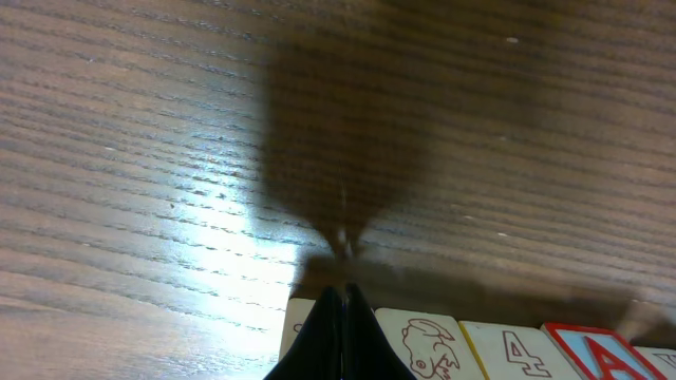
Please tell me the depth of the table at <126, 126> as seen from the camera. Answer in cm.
9.6 cm
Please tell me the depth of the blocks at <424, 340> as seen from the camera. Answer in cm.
10.9 cm
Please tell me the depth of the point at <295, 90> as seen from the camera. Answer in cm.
9.4 cm
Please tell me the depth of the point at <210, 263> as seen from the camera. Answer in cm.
11.2 cm
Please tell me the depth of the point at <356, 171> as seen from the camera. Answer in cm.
10.2 cm
